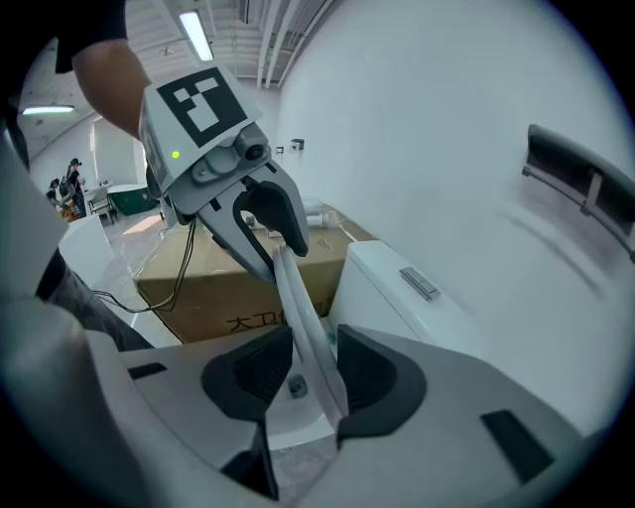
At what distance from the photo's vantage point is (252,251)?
0.13 meters

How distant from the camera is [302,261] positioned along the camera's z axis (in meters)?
0.42

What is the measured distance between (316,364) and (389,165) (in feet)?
2.09

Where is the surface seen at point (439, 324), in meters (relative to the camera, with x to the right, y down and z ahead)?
(0.199, 0.117, 0.186)

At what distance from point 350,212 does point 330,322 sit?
54.2 cm

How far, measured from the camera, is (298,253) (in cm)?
17.6

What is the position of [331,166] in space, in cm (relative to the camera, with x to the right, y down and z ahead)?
(10.5, -54.9, 87.6)

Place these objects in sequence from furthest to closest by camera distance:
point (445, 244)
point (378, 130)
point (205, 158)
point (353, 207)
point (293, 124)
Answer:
1. point (293, 124)
2. point (353, 207)
3. point (378, 130)
4. point (445, 244)
5. point (205, 158)

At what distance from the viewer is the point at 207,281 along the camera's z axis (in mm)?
334

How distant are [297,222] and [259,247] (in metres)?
0.05

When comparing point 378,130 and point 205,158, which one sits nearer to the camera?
point 205,158

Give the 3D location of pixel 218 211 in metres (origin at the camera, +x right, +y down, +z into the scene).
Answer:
(-0.079, -0.033, 0.108)

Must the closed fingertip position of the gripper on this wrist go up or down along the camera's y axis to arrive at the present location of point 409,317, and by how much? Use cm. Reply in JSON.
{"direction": "down", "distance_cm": 5.6}

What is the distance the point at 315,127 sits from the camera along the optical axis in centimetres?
103.4

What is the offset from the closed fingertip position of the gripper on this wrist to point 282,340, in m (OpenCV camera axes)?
(-0.015, 0.005, -0.018)

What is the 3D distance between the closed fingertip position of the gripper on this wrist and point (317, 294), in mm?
404

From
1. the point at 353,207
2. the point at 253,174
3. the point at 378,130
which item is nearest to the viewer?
the point at 253,174

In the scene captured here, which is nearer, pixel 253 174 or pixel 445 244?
pixel 253 174

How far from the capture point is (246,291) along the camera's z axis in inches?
15.52

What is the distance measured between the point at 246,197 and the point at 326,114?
117.7 centimetres

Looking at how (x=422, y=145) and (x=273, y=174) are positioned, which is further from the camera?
(x=422, y=145)

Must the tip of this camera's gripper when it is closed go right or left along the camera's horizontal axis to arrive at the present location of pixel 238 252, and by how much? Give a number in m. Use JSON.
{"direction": "left", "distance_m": 0.058}

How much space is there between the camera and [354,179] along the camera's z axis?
2.277 feet

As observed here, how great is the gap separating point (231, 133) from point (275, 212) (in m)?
0.10

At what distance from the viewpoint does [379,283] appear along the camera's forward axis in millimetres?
279

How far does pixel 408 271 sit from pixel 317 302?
1.105 ft

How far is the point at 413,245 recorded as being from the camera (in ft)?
1.47
